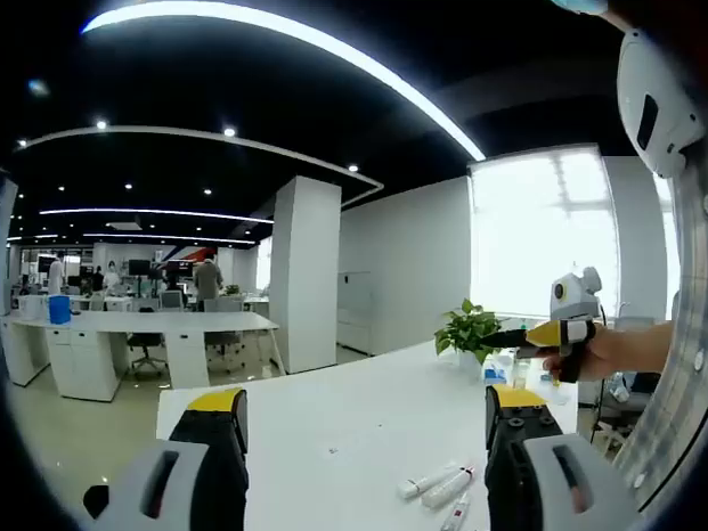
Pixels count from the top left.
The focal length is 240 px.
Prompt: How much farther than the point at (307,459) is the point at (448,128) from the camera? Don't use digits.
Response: one hundred twenty-three centimetres

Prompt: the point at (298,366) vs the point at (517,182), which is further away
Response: the point at (298,366)

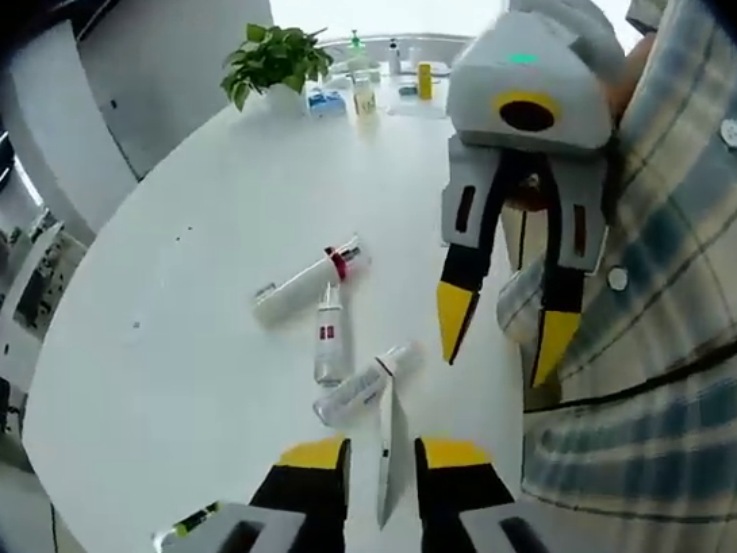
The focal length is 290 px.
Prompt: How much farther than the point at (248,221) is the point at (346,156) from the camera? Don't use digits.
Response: ten centimetres

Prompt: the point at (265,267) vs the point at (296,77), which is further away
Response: the point at (296,77)

